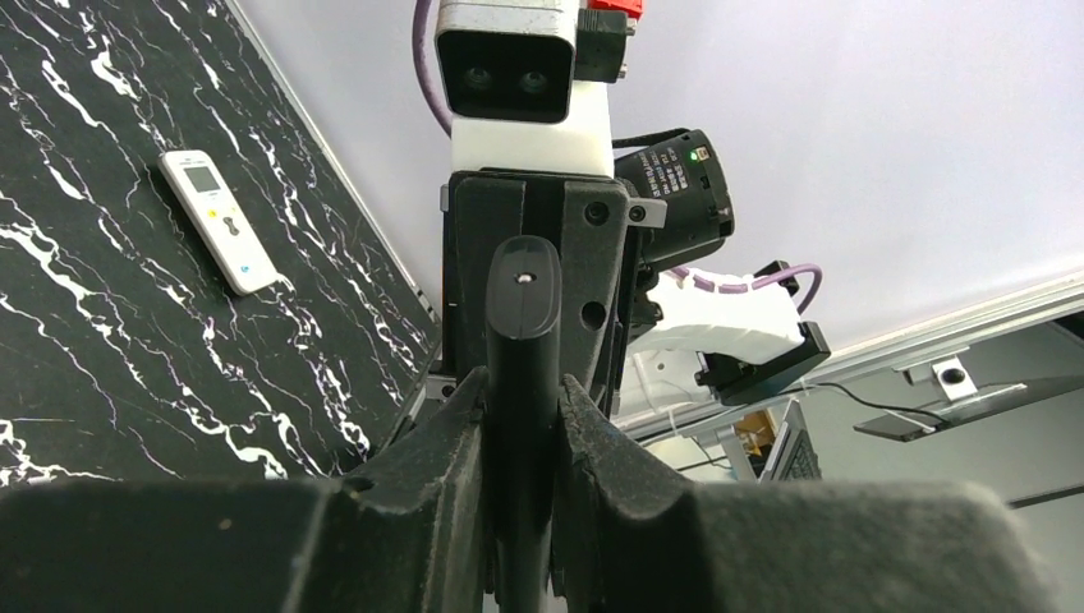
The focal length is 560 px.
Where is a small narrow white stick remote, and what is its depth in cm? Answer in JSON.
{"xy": [189, 171], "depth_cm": 46.5}
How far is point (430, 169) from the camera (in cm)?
77.8
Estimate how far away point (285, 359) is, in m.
0.517
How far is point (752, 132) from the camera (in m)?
0.705
